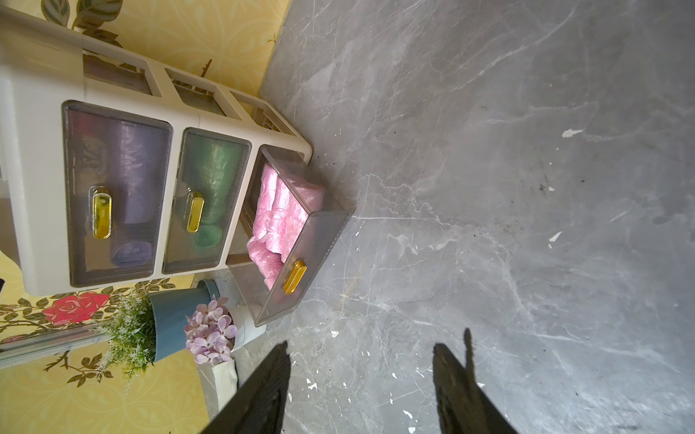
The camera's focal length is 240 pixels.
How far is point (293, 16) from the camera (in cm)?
38.7
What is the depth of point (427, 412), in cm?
24.0
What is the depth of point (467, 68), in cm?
21.2
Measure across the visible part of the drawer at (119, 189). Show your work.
Actual size ≈ 16.9 cm
Edges: (117, 111), (122, 280)
Apparent size = sqrt((122 - 117)^2 + (280 - 111)^2) = 169 px
